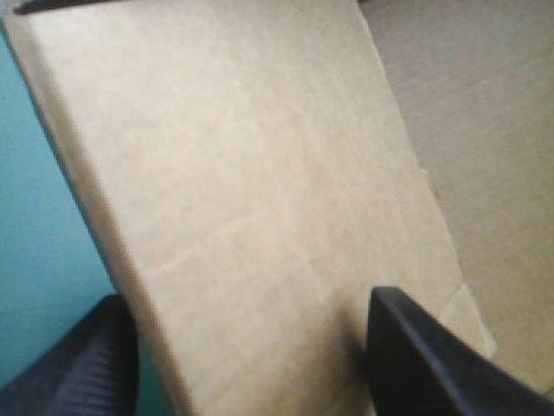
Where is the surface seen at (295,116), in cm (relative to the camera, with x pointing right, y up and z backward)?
(0.4, 2.1, -13.2)

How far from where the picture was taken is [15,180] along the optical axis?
34.5 centimetres

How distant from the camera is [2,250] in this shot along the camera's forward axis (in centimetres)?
33.1

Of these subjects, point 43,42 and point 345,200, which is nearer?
point 43,42

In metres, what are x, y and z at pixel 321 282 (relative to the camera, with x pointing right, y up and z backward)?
(0.009, -0.016, -0.125)

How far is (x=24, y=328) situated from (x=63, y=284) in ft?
0.102

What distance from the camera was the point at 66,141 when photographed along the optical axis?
0.087 m

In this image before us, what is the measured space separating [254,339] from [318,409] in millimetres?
22

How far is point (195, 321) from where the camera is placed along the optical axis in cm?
9.7

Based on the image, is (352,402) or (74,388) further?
(352,402)

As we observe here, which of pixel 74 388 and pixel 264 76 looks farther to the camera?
pixel 264 76

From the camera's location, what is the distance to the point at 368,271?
142 mm

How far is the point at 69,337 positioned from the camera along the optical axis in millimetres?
96

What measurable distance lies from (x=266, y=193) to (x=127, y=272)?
0.123ft

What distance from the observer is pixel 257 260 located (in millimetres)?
111

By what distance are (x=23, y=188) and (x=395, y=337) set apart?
30.1cm

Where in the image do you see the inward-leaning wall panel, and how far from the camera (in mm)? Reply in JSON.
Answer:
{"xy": [230, 187], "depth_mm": 110}

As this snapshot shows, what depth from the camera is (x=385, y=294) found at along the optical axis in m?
0.114
